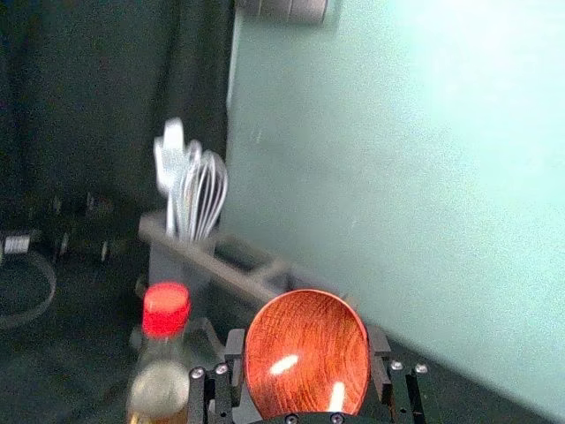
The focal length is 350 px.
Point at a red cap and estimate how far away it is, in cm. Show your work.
Position in the image: (165, 300)
Edges: (144, 310), (189, 310)
Size in the image = 189 − 144 = 45 px
True size ≈ 2.9 cm
Depth = focal length × true size ÷ size in the image = 350 × 2.9 ÷ 45 = 22.6 cm
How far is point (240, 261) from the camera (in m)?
0.372
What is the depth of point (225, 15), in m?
0.873
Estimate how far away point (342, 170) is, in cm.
84.1
